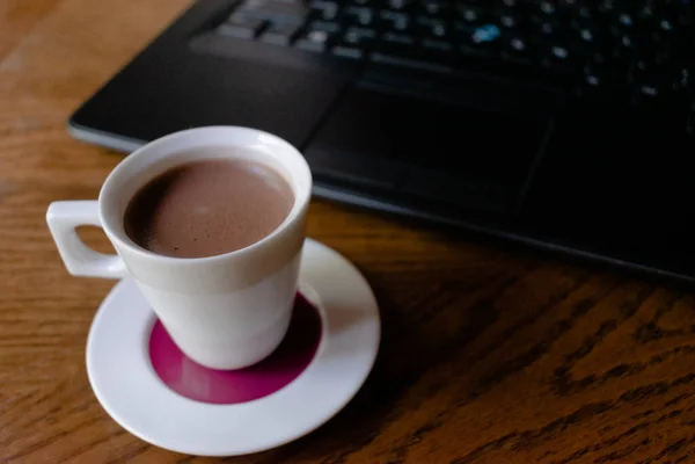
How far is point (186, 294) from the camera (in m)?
0.344
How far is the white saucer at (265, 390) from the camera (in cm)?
35.1
